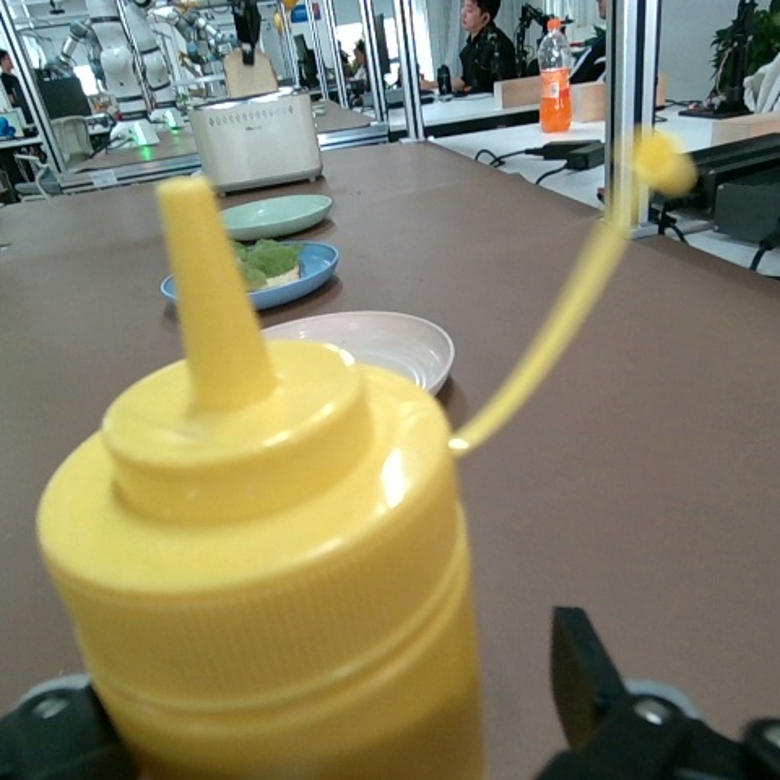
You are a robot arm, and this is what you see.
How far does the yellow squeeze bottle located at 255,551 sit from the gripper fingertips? approx. 0.092 metres
